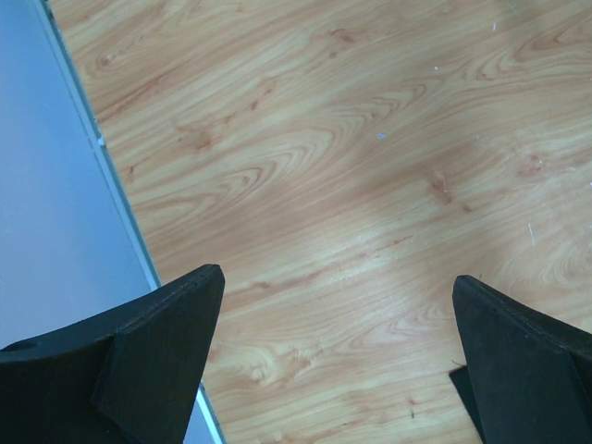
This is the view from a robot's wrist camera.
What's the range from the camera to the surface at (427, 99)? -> around 38.0cm
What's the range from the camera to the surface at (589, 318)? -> around 35.3cm
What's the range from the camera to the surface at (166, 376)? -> around 10.7cm
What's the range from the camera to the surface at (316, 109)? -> around 40.9cm
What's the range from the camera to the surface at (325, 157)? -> around 41.0cm
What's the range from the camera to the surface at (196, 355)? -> around 12.8cm
